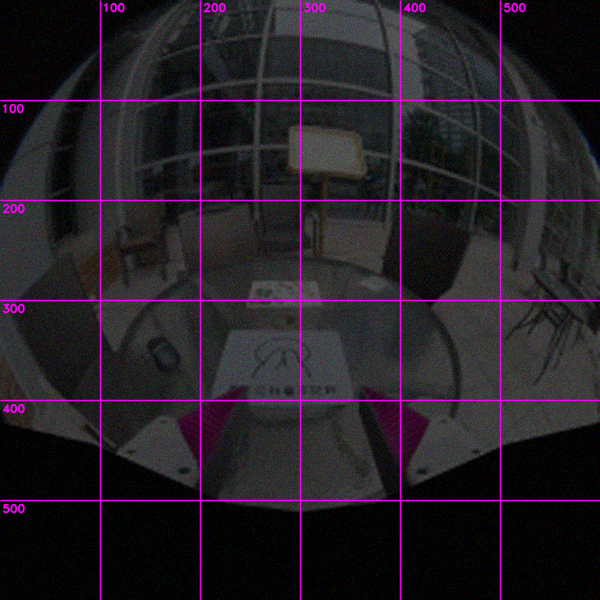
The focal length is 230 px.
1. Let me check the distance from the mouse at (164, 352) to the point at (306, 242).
6.5 feet
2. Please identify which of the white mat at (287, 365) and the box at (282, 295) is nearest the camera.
the white mat
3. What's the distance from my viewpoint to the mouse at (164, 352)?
1.4 feet
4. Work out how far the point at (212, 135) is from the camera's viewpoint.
7.7 feet
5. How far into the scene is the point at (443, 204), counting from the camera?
9.9 feet
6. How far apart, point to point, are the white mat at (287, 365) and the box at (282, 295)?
0.9 feet
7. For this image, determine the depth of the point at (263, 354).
1.6 feet
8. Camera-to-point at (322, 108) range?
7.2 feet
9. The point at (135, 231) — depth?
7.9 feet
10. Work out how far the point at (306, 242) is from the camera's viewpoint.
7.5 feet
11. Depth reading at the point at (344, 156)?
3.7 feet
